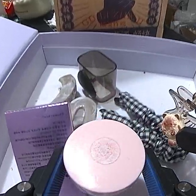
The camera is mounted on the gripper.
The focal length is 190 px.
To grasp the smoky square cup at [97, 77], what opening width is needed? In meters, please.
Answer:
0.043 m
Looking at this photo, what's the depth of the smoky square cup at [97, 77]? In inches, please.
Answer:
7.5 in
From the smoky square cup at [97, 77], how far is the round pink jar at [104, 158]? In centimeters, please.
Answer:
10.5 cm
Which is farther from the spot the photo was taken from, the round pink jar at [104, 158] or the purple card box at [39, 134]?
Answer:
the purple card box
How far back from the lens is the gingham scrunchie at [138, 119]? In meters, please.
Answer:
0.178 m
